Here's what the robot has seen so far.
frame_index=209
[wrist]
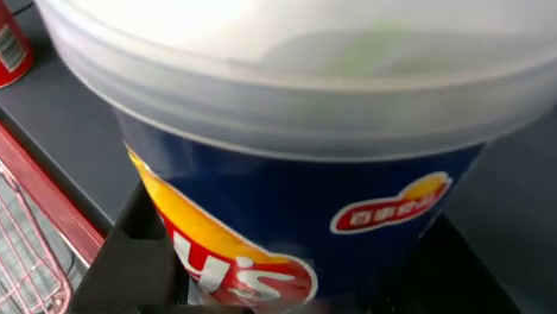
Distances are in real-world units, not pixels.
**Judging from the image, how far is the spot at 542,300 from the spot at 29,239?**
Approx. 52.1 inches

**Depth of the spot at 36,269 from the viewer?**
Approx. 44.7 inches

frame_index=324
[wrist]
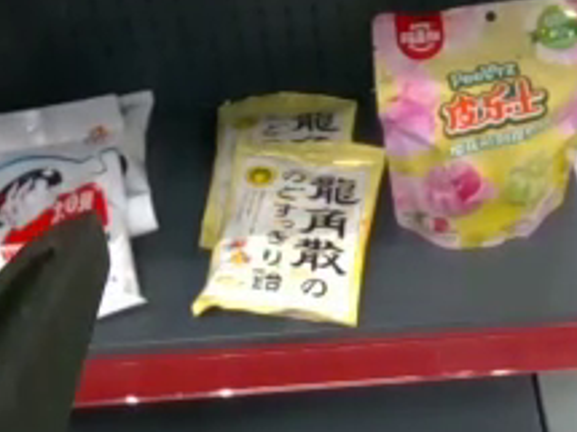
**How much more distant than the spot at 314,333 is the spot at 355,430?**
Approx. 16.1 inches

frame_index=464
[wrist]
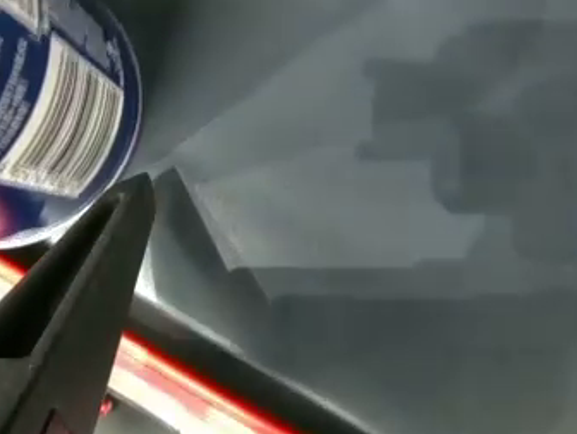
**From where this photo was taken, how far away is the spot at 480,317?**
Approx. 5.6 inches

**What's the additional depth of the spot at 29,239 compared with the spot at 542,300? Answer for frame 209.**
Approx. 36.3 inches

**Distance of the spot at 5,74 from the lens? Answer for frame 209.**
Approx. 11.7 inches

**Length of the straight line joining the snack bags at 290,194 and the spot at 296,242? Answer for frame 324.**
Approx. 2.2 inches

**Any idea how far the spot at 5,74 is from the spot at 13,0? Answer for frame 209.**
Approx. 5.5 inches

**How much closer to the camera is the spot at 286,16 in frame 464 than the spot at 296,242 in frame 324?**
23.0 inches

